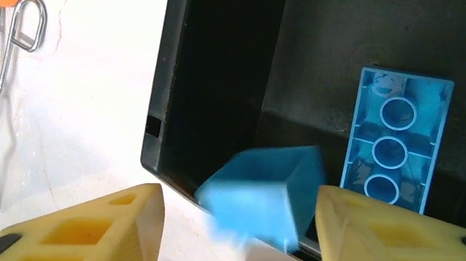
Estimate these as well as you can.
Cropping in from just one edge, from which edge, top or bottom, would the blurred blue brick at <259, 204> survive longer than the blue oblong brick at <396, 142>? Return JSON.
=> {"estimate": "top"}
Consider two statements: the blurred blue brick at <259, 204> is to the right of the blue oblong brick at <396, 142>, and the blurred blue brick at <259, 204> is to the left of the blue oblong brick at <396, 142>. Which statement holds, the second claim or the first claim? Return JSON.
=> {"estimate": "the second claim"}
